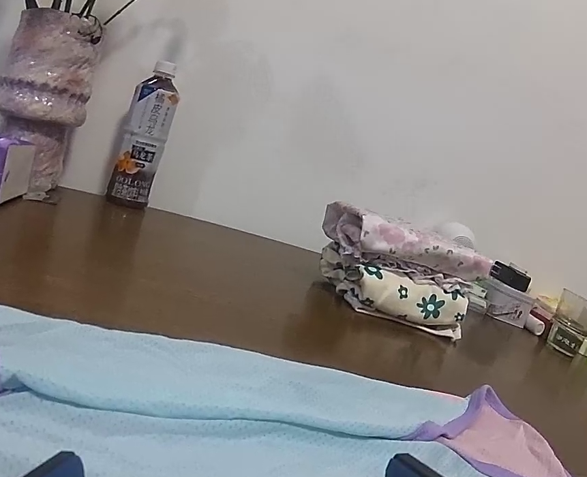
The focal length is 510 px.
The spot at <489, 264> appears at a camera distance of 56.9 cm.
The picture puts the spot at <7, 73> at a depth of 55.7 cm.
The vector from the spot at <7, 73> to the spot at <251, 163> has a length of 38.3 cm.
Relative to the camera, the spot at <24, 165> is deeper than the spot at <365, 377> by 18.3 cm.
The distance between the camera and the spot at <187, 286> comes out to 43.1 cm.
